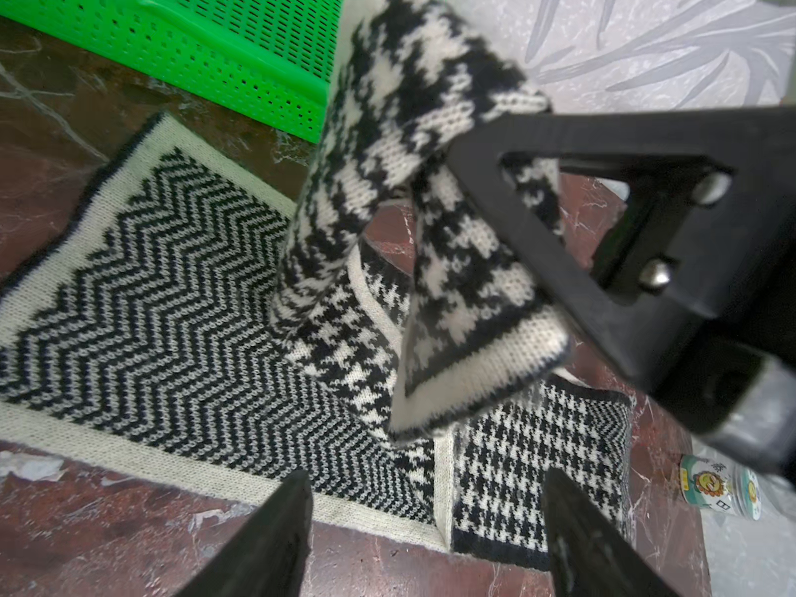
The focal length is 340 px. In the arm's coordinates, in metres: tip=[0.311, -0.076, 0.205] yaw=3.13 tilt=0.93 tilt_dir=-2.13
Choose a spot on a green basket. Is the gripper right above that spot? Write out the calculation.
Green basket: at (248, 52)
Spot straight below the gripper: (278, 436)
Gap right in the image: about -0.059 m
Gap up in the image: about 0.199 m
Image right, in the arm's axes = (cos(yaw), sin(yaw)) = (cos(3.13), sin(3.13)) = (-1.000, 0.012)
Image up, in the arm's axes = (-sin(yaw), cos(yaw)) = (-0.012, -1.000)
Move = gap right * image right + gap up * image up = -0.059 * (-1.000, 0.012) + 0.199 * (-0.012, -1.000) = (0.057, -0.200) m
New position = tip + move = (0.311, -0.076) + (0.057, -0.200) = (0.368, -0.276) m
Distance to move = sqrt(0.057^2 + (-0.200)^2) = 0.208 m
Lined up (within 0.02 m)? 0.208 >= 0.02, so no
